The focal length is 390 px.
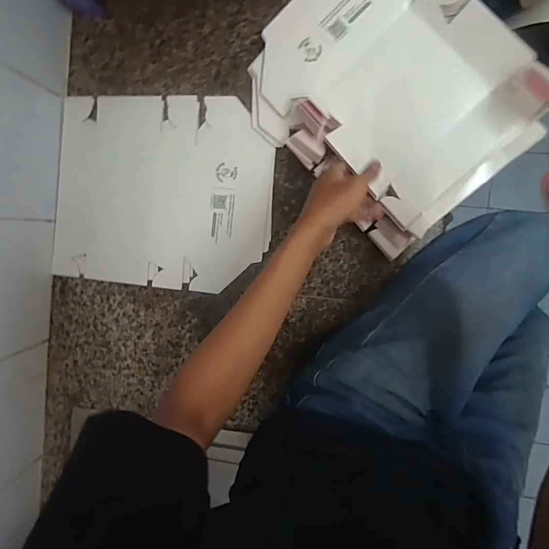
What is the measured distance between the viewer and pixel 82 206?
625 millimetres

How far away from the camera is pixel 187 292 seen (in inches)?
24.59

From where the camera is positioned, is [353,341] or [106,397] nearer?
[353,341]

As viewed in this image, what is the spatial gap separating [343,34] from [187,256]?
0.399 metres

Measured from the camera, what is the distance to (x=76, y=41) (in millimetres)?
601

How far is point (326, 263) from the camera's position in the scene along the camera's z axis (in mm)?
607

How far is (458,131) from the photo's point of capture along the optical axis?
0.552 meters

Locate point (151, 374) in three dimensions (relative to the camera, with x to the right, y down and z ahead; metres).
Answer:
(-0.204, 0.164, 0.646)

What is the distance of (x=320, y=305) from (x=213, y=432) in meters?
0.260

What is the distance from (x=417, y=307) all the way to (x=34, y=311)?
556mm

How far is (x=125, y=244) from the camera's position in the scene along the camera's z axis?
0.627m

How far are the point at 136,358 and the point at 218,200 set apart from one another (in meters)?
0.293

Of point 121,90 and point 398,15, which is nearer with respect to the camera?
point 398,15

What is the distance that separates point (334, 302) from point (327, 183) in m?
0.206

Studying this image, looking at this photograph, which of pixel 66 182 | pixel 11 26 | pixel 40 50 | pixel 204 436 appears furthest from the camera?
pixel 66 182

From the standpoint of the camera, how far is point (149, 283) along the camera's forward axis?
62.6 centimetres

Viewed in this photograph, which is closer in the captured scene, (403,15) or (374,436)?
(374,436)

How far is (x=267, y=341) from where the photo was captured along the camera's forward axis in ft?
1.458

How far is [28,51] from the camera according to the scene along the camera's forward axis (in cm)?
52.3

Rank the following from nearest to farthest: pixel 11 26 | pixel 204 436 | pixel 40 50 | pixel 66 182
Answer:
1. pixel 204 436
2. pixel 11 26
3. pixel 40 50
4. pixel 66 182

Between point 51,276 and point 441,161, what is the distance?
2.075 ft

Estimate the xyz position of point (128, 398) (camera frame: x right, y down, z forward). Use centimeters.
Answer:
(-24.4, 20.5, 65.2)

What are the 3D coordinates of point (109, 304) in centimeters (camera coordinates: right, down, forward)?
(-27.2, 4.9, 63.7)
